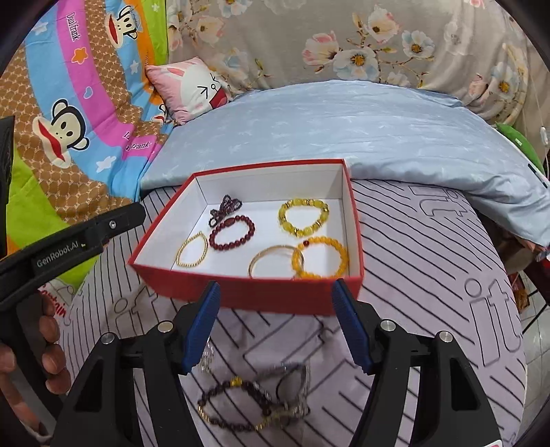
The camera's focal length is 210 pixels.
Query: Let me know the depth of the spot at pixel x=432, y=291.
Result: about 17.1 cm
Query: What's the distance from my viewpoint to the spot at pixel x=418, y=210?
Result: about 25.3 cm
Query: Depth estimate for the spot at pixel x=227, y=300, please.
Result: about 19.2 cm
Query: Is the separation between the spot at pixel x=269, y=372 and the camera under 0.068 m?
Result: nope
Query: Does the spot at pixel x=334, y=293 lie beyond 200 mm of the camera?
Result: nope
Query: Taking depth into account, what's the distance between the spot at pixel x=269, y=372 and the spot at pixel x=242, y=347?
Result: about 3.5 cm
